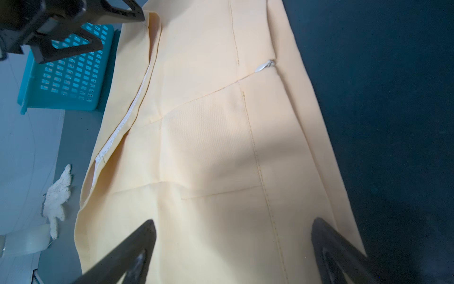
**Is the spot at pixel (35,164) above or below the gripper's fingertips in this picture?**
above

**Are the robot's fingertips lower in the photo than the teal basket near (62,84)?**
yes

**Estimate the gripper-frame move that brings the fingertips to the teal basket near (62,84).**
left: 32.9 cm / up: 3.4 cm / forward: 26.2 cm

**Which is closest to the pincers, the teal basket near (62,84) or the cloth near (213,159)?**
cloth

